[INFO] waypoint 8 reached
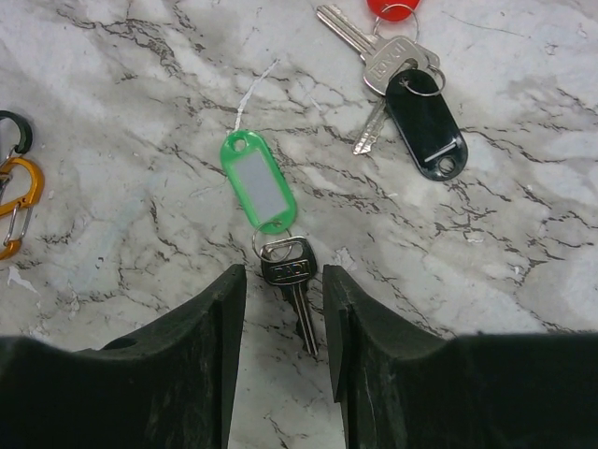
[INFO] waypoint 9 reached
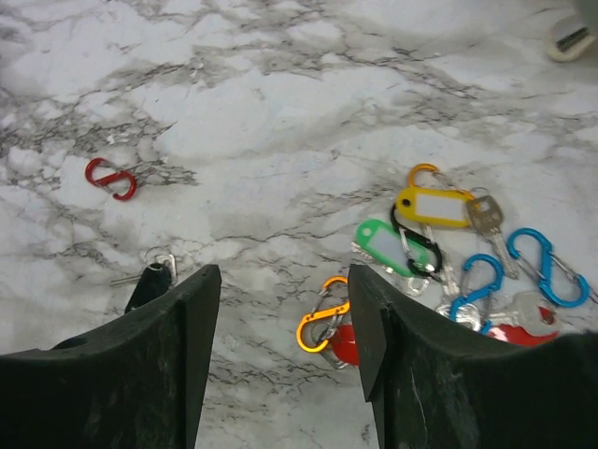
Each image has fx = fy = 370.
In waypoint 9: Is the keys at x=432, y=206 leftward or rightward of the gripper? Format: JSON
{"estimate": "right"}
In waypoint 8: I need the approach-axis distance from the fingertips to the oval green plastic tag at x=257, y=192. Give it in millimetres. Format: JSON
{"estimate_mm": 35}
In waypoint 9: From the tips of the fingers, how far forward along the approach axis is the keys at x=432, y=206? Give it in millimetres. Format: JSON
{"estimate_mm": 70}
